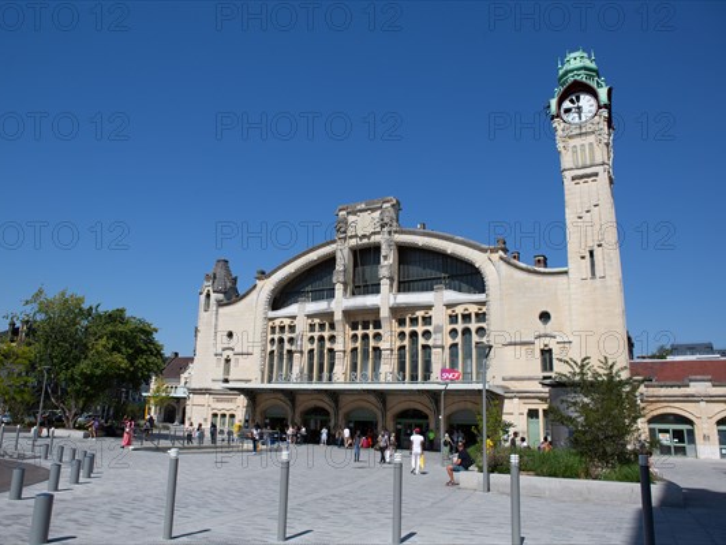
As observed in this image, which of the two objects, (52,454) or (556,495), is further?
(52,454)

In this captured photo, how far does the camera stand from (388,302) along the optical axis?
44439mm

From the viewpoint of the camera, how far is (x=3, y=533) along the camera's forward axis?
380 inches

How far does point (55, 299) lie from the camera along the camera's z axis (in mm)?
42907

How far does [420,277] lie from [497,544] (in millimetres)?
36209

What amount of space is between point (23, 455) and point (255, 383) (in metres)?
24.6

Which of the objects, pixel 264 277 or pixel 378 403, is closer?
pixel 378 403

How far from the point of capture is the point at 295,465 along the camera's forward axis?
84.4ft

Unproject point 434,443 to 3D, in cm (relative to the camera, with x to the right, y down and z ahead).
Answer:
(521, 1244, 4039)

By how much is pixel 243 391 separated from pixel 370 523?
38753mm

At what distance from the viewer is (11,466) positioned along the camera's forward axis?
20671mm

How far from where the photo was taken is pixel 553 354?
122 feet

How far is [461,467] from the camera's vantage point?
20864mm

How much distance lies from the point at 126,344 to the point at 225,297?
1365cm

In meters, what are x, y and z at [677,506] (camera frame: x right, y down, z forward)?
(8.59, 6.38, 15.31)

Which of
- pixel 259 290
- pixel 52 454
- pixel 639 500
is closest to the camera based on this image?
pixel 639 500

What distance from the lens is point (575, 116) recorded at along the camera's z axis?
133 feet

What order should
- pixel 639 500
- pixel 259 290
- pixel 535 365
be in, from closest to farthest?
1. pixel 639 500
2. pixel 535 365
3. pixel 259 290

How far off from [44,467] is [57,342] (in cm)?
2359

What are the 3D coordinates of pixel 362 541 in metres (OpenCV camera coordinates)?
(-0.02, 4.97, 10.20)

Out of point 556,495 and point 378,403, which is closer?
point 556,495

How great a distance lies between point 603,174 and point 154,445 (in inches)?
1347

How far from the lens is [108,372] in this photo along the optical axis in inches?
1583
